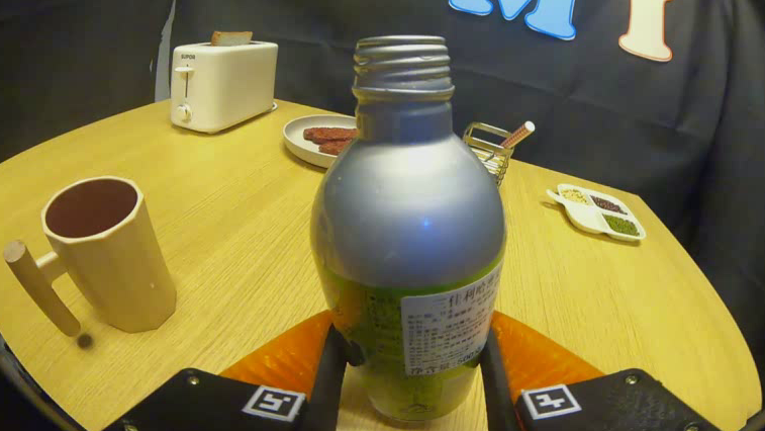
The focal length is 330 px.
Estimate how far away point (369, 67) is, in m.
0.08
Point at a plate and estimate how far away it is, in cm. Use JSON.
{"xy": [320, 160], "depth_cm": 45.3}
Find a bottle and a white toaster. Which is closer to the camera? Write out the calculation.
Bottle: pixel (405, 221), depth ≈ 8.0 cm
White toaster: pixel (221, 74), depth ≈ 47.8 cm
Comparison: 8.0 < 47.8
Closer: bottle
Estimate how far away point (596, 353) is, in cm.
22.0
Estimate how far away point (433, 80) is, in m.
0.08
